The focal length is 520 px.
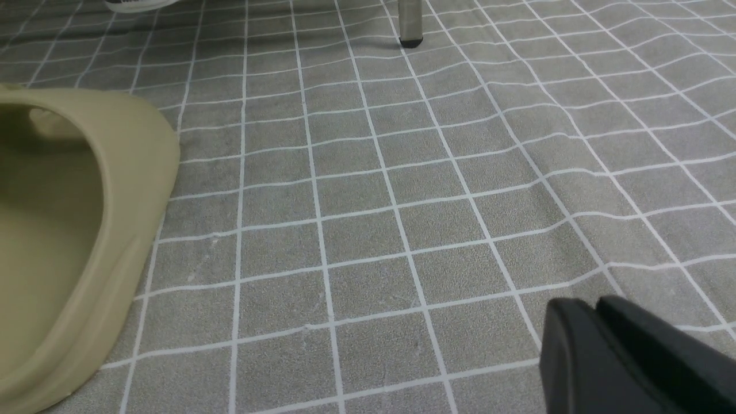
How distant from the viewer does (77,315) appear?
0.251 metres

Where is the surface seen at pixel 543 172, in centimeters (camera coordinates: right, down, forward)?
(11.9, -2.5, 35.3)

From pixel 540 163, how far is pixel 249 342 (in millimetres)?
226

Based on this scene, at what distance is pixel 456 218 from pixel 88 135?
0.218 m

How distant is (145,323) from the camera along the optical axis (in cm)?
28.0

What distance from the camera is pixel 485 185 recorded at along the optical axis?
347 millimetres

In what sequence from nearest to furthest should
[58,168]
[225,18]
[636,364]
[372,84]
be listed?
1. [636,364]
2. [58,168]
3. [372,84]
4. [225,18]

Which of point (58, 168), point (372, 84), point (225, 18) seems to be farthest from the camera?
point (225, 18)

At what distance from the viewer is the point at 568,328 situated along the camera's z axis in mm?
102

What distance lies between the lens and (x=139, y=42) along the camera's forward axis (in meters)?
0.551

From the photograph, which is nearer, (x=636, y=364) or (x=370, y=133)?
(x=636, y=364)

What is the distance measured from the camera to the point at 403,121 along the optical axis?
40.8 cm

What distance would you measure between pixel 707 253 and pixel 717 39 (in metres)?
0.291

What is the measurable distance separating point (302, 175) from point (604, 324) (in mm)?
282

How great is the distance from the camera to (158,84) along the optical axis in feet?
1.570

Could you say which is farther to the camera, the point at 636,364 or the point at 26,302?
the point at 26,302

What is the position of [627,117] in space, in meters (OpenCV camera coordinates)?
(0.195, -0.070, 0.396)

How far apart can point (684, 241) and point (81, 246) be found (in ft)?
1.146

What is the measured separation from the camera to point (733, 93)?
0.412 meters

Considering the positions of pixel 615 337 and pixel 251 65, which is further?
pixel 251 65

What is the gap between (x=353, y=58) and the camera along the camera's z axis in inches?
19.35

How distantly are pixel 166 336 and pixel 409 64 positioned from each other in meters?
0.319

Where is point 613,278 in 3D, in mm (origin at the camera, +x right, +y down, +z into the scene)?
(133, 37, 284)
